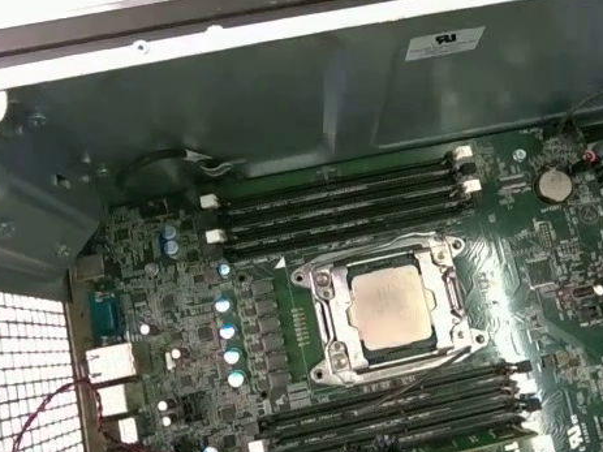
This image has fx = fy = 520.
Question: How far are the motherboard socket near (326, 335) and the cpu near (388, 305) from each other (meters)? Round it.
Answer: About 0.04 m

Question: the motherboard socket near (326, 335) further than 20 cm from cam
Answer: Yes

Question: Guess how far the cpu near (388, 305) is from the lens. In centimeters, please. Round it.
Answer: About 29 cm

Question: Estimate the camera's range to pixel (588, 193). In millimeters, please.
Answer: About 305 mm

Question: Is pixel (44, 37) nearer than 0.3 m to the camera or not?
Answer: Yes

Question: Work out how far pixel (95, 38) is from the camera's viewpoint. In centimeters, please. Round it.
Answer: About 17 cm

